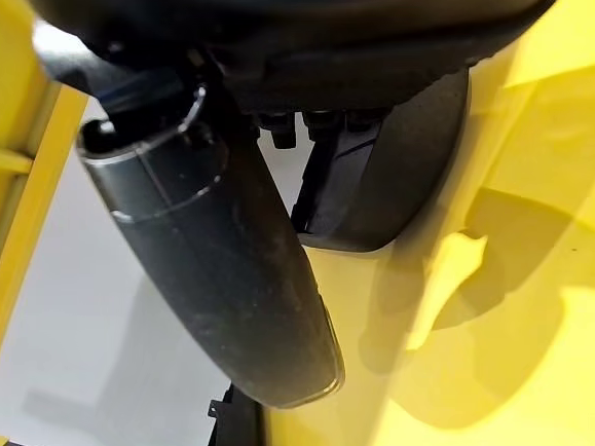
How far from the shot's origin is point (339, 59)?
4.9 cm

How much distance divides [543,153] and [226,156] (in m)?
0.09

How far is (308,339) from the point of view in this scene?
0.243 ft

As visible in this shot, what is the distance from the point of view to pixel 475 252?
0.10 metres

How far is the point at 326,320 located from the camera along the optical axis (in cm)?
8.1

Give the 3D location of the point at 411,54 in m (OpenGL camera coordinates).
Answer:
(0.017, 0.026, -0.049)

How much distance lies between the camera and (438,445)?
0.300 feet

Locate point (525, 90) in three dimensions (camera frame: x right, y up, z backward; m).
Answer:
(0.076, 0.044, -0.106)

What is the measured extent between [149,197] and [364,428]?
5.22 inches

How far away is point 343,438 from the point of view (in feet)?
0.48

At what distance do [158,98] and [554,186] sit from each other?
9.7 cm

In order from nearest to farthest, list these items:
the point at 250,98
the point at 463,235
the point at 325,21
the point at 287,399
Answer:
the point at 325,21
the point at 250,98
the point at 287,399
the point at 463,235

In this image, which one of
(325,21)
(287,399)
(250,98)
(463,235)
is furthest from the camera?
(463,235)

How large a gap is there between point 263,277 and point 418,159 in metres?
0.10

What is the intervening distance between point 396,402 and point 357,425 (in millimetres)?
32

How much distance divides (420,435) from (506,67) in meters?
0.13

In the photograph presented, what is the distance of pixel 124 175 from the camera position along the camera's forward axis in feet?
0.15

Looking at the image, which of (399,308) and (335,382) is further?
(399,308)

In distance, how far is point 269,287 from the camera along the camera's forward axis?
0.203 ft

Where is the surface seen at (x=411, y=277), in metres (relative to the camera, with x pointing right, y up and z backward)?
(0.048, -0.023, -0.134)

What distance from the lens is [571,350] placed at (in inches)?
2.63

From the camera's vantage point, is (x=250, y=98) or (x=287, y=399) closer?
(x=250, y=98)

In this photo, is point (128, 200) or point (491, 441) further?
point (491, 441)
